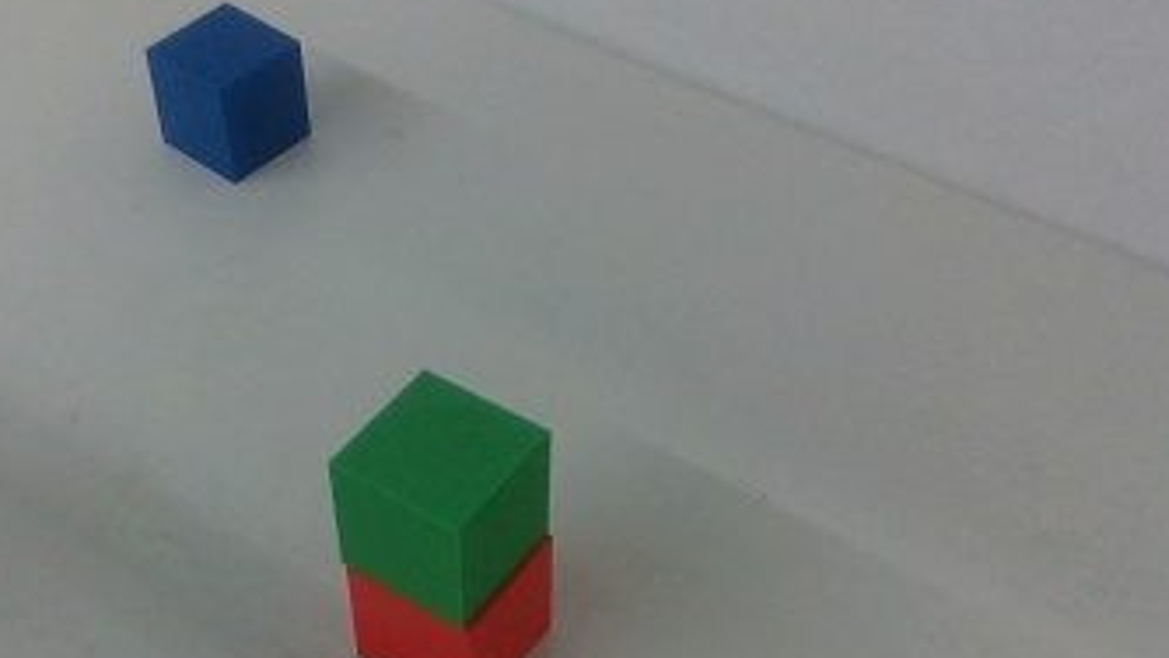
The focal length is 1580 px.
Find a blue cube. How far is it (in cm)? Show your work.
Pixel: (229, 92)
Edges: (190, 21), (272, 160)
Size in pixels = sqrt((272 - 190)^2 + (160 - 21)^2) = 161 px
Actual size ≈ 7.1 cm
Distance from the camera = focal length * actual size / size in pixels = 1580 * 7.1 / 161 = 69.7 cm
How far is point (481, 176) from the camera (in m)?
0.745
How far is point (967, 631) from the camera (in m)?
0.566
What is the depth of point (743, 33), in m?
0.748
